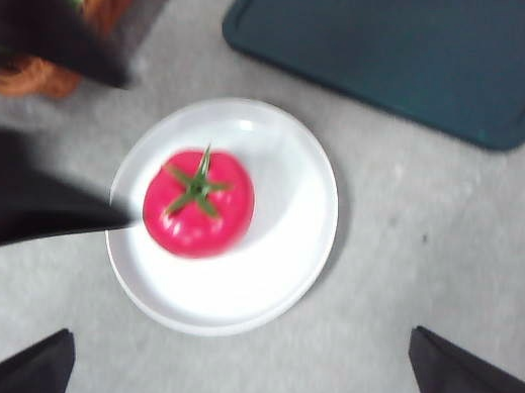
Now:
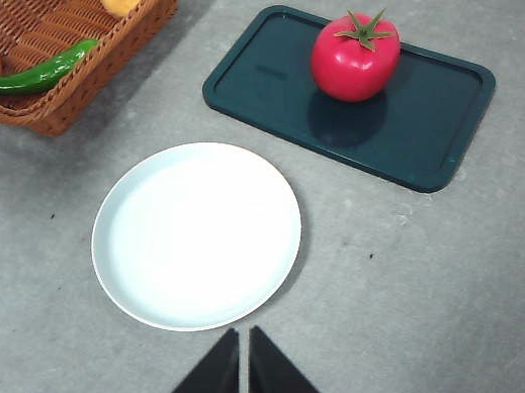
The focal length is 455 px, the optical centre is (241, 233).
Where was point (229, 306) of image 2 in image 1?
[255, 300]
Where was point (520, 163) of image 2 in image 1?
out of view
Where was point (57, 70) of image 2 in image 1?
hidden
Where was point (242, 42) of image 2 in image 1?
out of view
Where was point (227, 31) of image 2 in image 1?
out of view
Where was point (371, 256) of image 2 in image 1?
[425, 238]
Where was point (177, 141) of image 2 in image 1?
[195, 97]
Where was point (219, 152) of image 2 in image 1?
[241, 111]
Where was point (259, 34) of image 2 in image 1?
out of view
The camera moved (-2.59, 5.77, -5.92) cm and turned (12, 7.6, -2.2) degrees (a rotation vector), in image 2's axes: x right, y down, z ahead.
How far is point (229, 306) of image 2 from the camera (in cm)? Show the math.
In image 1: (255, 300)
Lens distortion: small
Without the rotation = (255, 300) rotated by (-12, -7.6, 2.2) degrees = (189, 402)
Parallax in y = 402 − 306 = 96 px
Pixels from centre = 402 − 233 = 169 px
Depth = (focal length × move down − pixels from centre × move ahead) / parallax = (455 × 5.77 − 169 × (-5.92)) / 96 = (2625.35 − (-1000.48)) / 96 = 3625.83 / 96 = 37.8 cm
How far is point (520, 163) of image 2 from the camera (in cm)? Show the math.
In image 1: out of view, so can't triangulate
Depth by eye ≈ 41.9 cm
